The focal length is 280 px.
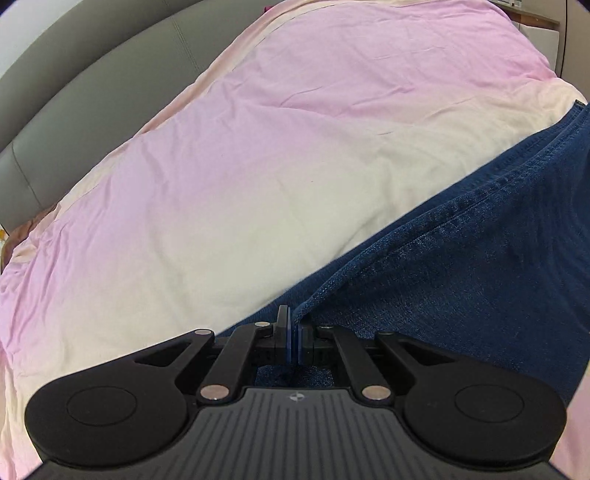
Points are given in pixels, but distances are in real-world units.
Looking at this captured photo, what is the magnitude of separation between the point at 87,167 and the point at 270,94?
0.568m

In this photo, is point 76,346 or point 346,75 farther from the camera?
point 346,75

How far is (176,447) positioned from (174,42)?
79.6 cm

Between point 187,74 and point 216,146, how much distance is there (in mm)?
369

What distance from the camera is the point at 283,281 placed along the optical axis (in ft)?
0.817

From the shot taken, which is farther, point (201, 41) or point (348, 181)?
point (201, 41)

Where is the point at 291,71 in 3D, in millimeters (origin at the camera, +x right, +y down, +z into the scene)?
(-9, -310, 419)

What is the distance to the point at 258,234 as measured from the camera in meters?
0.284

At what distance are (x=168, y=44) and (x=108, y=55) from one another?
0.183 metres

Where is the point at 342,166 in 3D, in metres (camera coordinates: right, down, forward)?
(0.052, -0.092, 0.307)

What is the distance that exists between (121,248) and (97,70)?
1.946ft

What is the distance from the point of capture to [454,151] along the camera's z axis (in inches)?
11.10

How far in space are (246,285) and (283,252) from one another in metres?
0.048

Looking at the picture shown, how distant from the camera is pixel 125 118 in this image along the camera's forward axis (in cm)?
56.5

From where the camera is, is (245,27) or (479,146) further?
(245,27)

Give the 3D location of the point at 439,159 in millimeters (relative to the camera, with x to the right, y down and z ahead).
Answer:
(166, -102, 280)

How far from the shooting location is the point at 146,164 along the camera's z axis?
410 mm

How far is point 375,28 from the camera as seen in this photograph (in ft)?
1.352

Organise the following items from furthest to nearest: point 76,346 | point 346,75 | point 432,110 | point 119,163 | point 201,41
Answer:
point 201,41
point 119,163
point 346,75
point 432,110
point 76,346

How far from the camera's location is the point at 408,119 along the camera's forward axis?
32.5 centimetres

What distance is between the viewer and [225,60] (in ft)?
1.742

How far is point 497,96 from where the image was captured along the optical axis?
1.097ft

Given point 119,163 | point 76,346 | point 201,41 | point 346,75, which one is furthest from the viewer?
point 201,41
